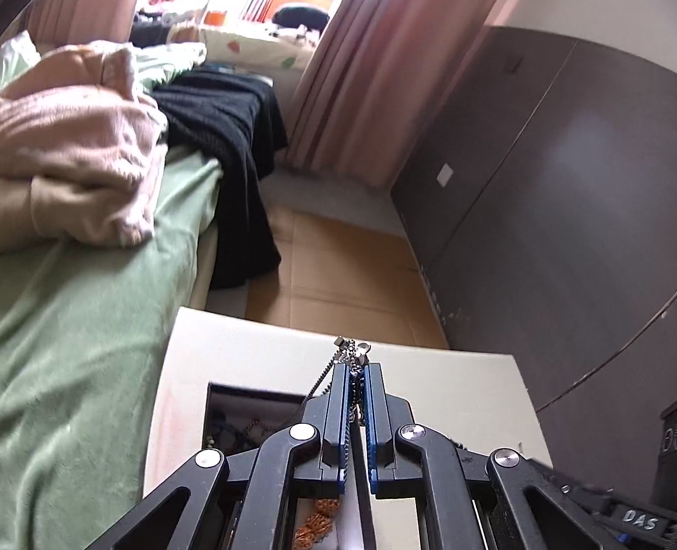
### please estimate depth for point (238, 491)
0.058 m

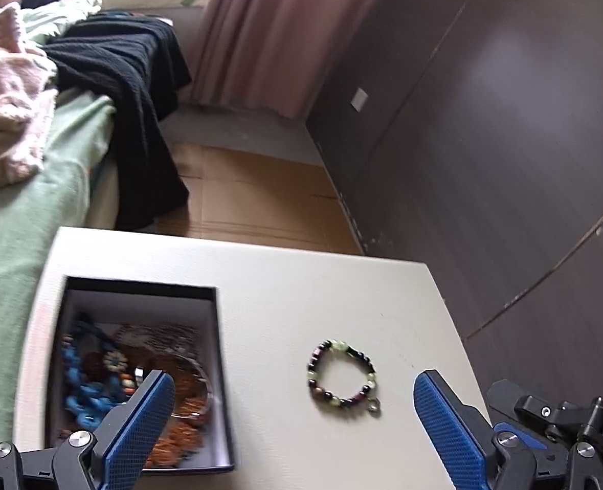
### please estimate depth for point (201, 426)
0.163 m

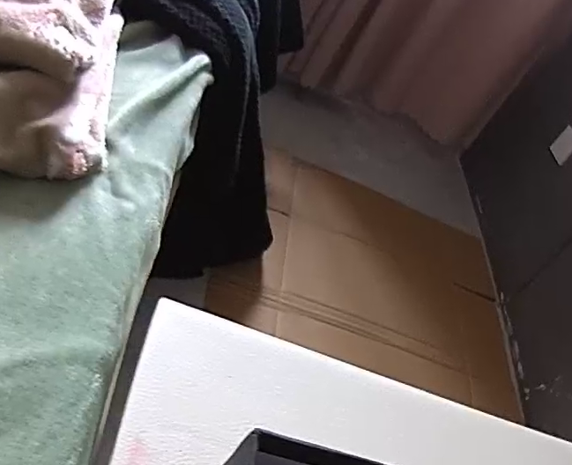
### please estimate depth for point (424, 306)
1.117 m

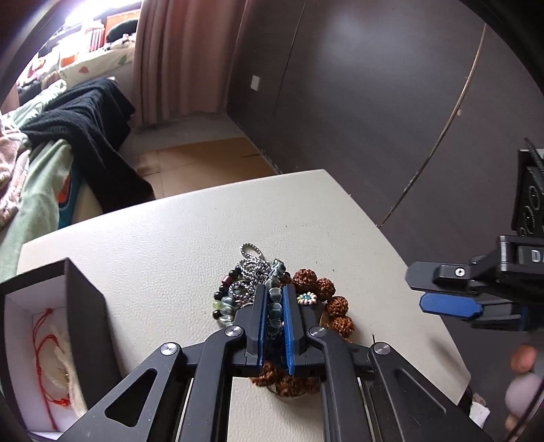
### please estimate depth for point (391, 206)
0.540 m

